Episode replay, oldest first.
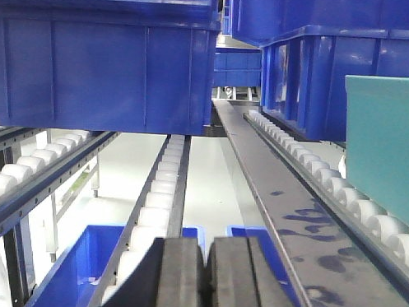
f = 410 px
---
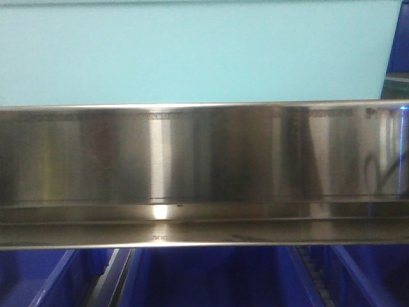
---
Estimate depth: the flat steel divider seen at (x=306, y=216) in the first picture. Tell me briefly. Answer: Approximately 303 millimeters.
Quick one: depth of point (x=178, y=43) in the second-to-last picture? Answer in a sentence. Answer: I'd say 588 millimeters.
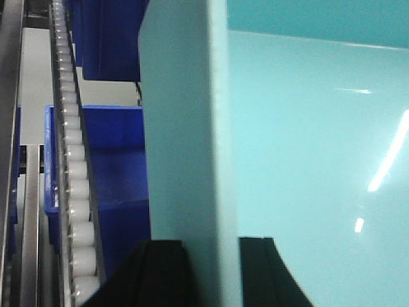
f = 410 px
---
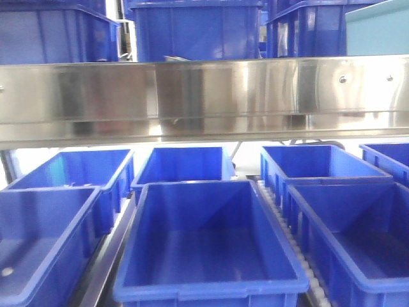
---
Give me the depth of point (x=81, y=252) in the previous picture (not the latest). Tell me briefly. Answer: About 391 millimeters from the camera.
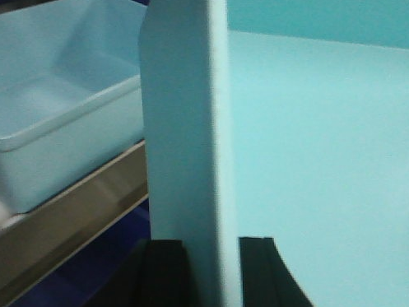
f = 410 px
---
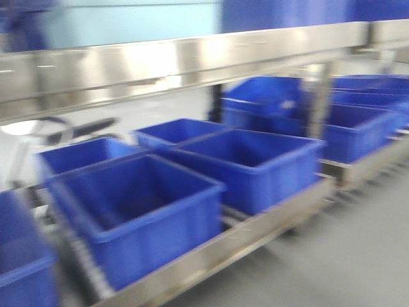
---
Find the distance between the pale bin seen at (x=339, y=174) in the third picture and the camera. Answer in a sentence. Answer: I'd estimate 226 millimeters.
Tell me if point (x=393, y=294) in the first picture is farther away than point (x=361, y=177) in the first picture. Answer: no
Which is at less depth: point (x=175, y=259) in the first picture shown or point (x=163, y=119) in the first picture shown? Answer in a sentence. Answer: That would be point (x=175, y=259) in the first picture shown.
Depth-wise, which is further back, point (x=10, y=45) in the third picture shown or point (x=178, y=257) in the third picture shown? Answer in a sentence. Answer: Point (x=10, y=45) in the third picture shown is more distant.
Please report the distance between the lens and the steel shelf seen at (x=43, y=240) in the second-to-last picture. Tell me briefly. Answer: Roughly 425 millimeters from the viewpoint.
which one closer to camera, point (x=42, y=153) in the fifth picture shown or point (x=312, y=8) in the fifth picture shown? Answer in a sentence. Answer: Point (x=312, y=8) in the fifth picture shown is nearer.
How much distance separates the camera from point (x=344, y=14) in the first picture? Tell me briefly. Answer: Maybe 805 millimeters.
